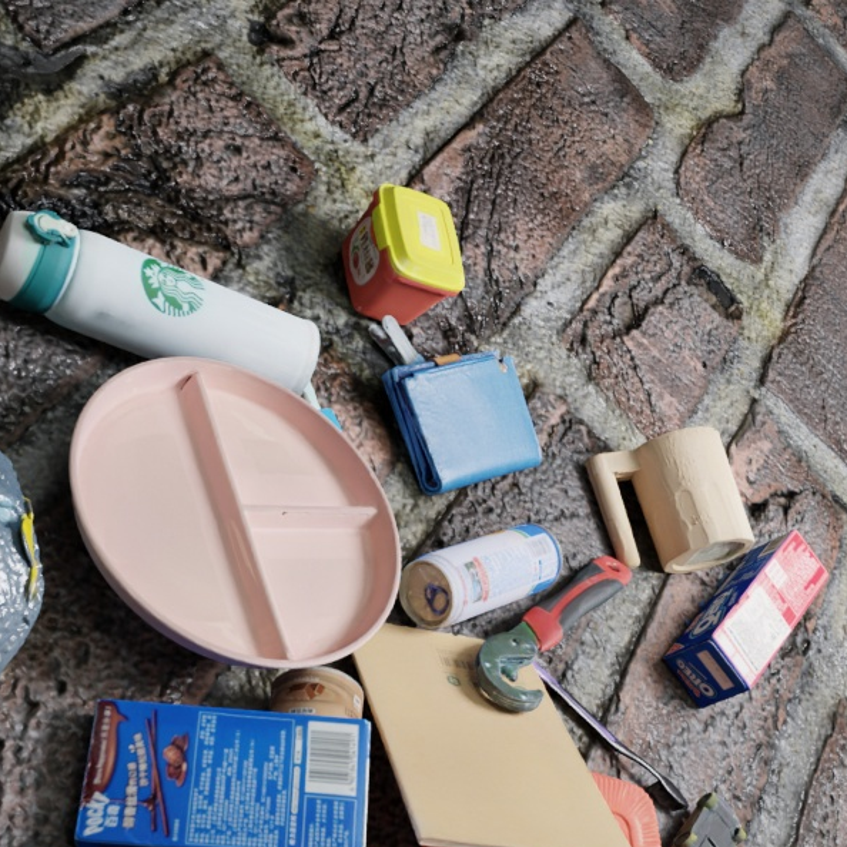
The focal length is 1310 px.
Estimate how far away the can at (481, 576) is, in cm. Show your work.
Edge pixels: (399, 603), (560, 549)
Real size across the view ≈ 12.3 cm
Size in pixels = √((560 − 399)² + (603 − 549)²) = 170 px
Distance = focal length × real size ÷ size in pixels = 1310 × 12.3 ÷ 170 = 94.8 cm
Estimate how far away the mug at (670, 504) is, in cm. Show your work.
Edge pixels: (662, 433), (706, 569)
Real size across the view ≈ 12.2 cm
Size in pixels = √((706 − 662)² + (569 − 433)²) = 143 px
Distance = focal length × real size ÷ size in pixels = 1310 × 12.2 ÷ 143 = 111.8 cm
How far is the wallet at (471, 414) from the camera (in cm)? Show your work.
Edge pixels: (423, 360), (459, 489)
Real size across the view ≈ 10.6 cm
Size in pixels = √((459 − 423)² + (489 − 360)²) = 134 px
Distance = focal length × real size ÷ size in pixels = 1310 × 10.6 ÷ 134 = 103.6 cm
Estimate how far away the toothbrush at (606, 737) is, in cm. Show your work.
Edge pixels: (535, 661), (685, 811)
Real size across the view ≈ 16.0 cm
Size in pixels = √((685 − 535)² + (811 − 661)²) = 212 px
Distance = focal length × real size ÷ size in pixels = 1310 × 16.0 ÷ 212 = 98.9 cm
